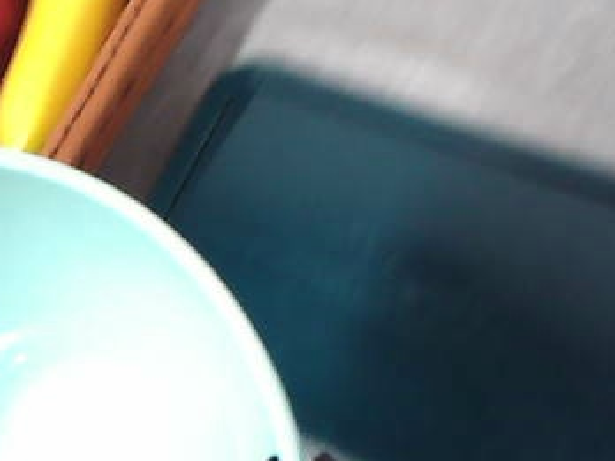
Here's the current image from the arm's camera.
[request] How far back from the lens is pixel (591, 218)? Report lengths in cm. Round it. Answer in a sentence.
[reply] The range from the camera to pixel (591, 218) is 34 centimetres.
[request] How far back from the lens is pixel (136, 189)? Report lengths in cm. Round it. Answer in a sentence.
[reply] Relative to the camera, pixel (136, 189) sits at a depth of 40 centimetres.
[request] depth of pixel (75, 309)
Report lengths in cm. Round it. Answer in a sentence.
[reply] Relative to the camera, pixel (75, 309) sits at a depth of 17 centimetres.
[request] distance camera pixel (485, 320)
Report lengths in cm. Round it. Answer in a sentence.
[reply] The distance between the lens and pixel (485, 320) is 33 centimetres.
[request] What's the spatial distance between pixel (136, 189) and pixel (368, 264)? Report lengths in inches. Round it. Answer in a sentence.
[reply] The real-world distance between pixel (136, 189) and pixel (368, 264) is approximately 5 inches.
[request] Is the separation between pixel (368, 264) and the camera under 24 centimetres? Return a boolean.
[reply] false
